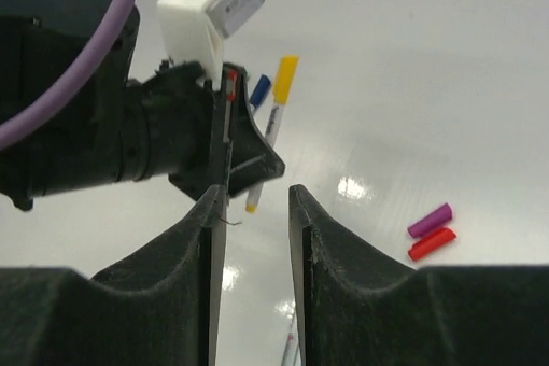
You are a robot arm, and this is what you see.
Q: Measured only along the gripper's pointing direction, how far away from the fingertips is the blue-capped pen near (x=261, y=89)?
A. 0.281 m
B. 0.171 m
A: A.
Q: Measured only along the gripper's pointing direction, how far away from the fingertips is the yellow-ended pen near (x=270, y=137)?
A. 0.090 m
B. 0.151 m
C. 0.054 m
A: B.
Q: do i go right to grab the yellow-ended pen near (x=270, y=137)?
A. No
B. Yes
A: B.
